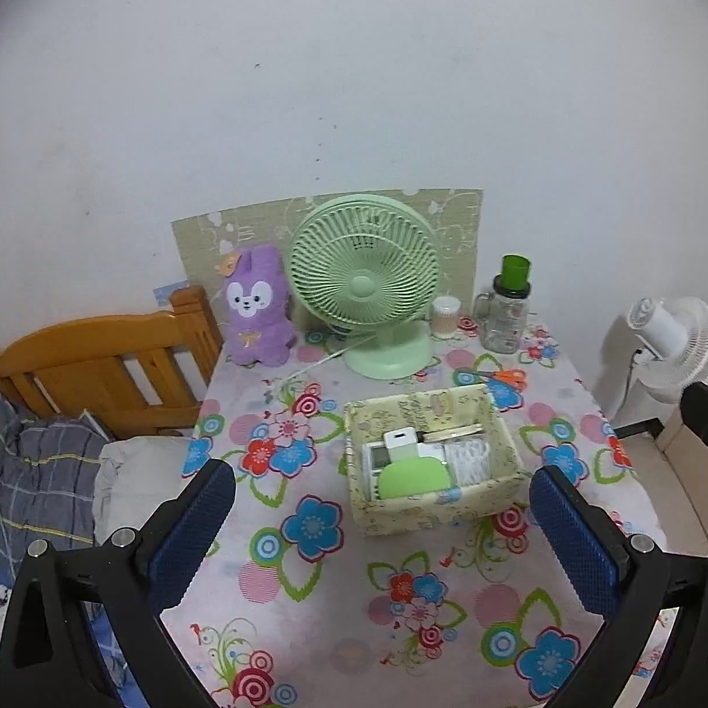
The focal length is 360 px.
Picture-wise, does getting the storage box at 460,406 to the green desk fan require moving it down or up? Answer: Up.
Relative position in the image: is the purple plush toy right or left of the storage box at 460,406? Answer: Left.
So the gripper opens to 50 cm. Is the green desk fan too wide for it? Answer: No.
